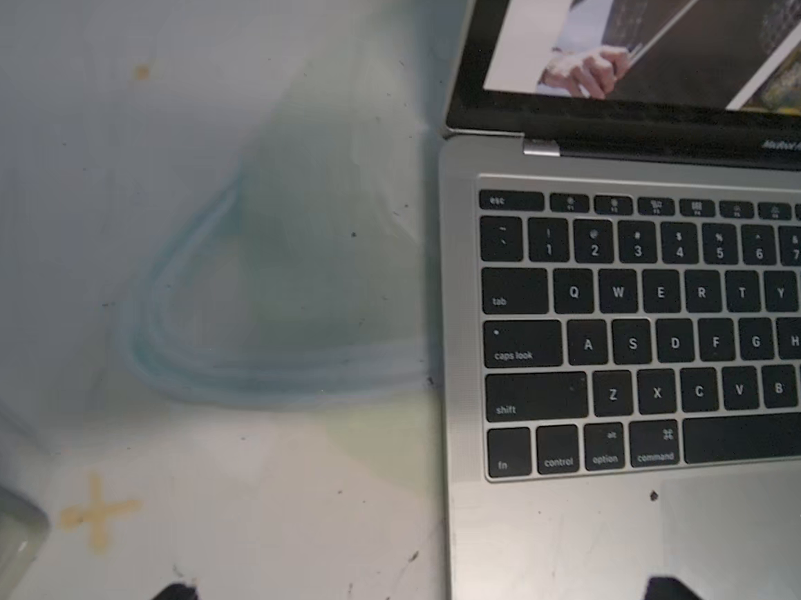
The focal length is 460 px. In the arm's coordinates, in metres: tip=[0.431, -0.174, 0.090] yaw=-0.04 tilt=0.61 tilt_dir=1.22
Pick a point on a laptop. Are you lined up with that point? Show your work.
Laptop: at (770, 83)
Going straight down, the gripper lands at: (379, 497)
Error right in the image ≈ 0.129 m
Error up in the image ≈ 0.134 m
Image right, in the arm's axes = (cos(yaw), sin(yaw)) = (cos(-0.04), sin(-0.04)) = (0.999, -0.040)
Image up, in the arm's axes = (-sin(yaw), cos(yaw)) = (0.040, 0.999)
Move = error right · image right + error up · image up = 0.129 · (0.999, -0.040) + 0.134 · (0.040, 0.999) = (0.134, 0.129) m
New position = tip + move = (0.431, -0.174) + (0.134, 0.129) = (0.565, -0.045) m
Distance to move = √(0.134² + 0.129²) = 0.186 m
Lined up (within 0.02 m)? 0.186 ≥ 0.02, so no
